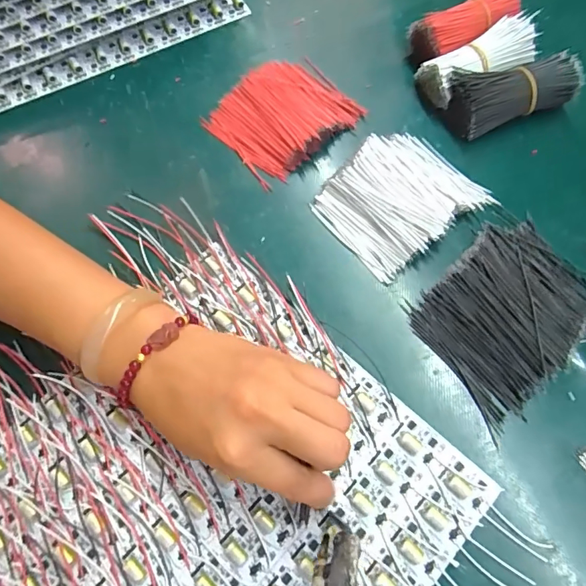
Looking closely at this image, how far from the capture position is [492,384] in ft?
0.943

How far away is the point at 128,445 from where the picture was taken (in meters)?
0.282

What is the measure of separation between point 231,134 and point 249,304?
148mm

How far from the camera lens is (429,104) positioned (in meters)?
0.368

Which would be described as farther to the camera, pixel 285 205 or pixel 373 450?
pixel 285 205

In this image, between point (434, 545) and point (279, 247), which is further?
point (279, 247)

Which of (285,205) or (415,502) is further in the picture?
(285,205)

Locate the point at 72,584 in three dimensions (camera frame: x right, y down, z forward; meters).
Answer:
(-0.123, 0.163, 0.255)

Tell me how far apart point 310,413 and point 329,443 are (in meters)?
0.017

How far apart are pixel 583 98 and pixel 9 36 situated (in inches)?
18.44

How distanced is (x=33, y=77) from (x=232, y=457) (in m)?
0.376

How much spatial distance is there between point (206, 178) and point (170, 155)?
1.51 inches

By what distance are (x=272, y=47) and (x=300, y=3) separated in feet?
0.176

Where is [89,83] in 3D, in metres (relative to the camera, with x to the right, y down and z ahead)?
(-0.178, -0.184, 0.400)

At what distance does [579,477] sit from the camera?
0.874ft

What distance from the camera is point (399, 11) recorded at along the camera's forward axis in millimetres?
407

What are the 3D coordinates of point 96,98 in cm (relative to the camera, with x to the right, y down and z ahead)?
(-17.0, -16.8, 39.4)

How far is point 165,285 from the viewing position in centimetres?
32.2

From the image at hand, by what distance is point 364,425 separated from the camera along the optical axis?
283mm

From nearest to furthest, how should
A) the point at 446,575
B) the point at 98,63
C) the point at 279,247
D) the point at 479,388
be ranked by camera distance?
the point at 446,575
the point at 479,388
the point at 279,247
the point at 98,63

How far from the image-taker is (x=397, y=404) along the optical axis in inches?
11.32

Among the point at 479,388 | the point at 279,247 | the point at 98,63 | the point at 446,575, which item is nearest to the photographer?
the point at 446,575

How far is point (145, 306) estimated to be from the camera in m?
0.261
